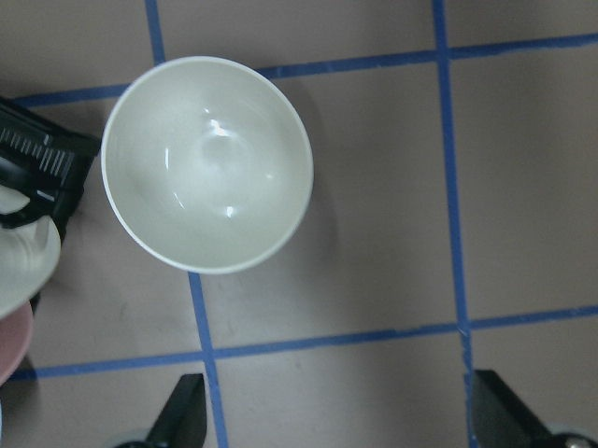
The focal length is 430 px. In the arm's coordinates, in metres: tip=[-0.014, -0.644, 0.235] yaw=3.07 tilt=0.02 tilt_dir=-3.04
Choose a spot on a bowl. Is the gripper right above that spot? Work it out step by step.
Bowl: at (208, 165)
Spot straight below the gripper: (311, 260)
Offset right in the image ≈ -0.088 m
Offset up in the image ≈ 0.087 m
Image right, in the arm's axes = (cos(yaw), sin(yaw)) = (cos(3.07), sin(3.07)) = (-0.997, 0.072)
Image up, in the arm's axes = (-sin(yaw), cos(yaw)) = (-0.072, -0.997)
Move = offset right * image right + offset up * image up = -0.088 * (-0.997, 0.072) + 0.087 * (-0.072, -0.997) = (0.081, -0.093) m
Goal = tip + move = (-0.014, -0.644) + (0.081, -0.093) = (0.067, -0.737) m
Length of the move = sqrt(0.081^2 + (-0.093)^2) = 0.123 m
Lined up (within 0.02 m)? 0.123 >= 0.02, so no
